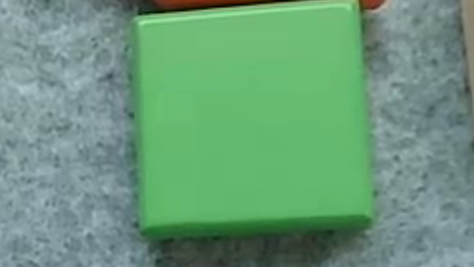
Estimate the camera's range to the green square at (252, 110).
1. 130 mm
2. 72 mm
1
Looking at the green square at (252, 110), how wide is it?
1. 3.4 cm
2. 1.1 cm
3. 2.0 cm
1
